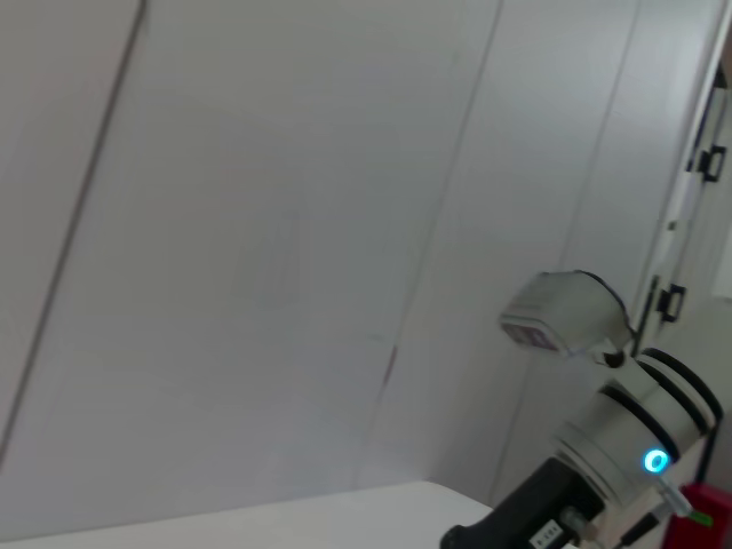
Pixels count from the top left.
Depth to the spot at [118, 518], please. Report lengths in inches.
19.7 in
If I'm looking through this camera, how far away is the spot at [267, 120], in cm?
50.3 cm
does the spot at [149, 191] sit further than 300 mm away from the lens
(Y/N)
Y
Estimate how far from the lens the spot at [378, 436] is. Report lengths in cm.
76.5 cm
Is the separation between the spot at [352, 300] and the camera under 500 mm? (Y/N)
N
